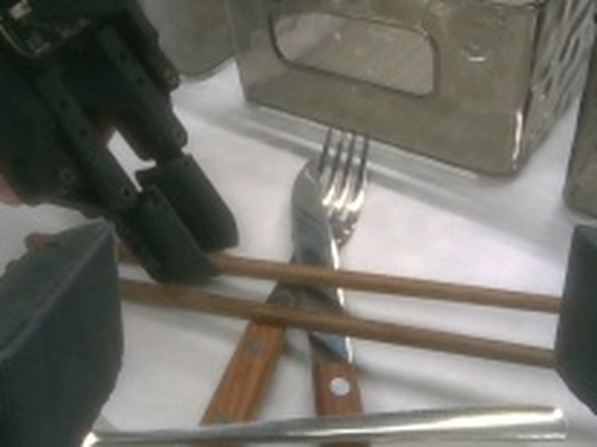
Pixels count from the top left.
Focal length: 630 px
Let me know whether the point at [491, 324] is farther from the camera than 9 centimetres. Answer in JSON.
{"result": true}
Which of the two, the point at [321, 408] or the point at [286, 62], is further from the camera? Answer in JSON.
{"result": "point at [286, 62]"}
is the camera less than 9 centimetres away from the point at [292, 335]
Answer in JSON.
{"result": false}
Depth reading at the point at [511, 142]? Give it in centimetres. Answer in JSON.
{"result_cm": 24.9}
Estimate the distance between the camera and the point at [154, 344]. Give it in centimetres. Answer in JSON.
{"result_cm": 22.2}
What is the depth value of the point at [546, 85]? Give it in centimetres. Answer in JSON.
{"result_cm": 24.8}
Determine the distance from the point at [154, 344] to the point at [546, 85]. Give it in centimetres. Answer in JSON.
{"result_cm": 18.0}
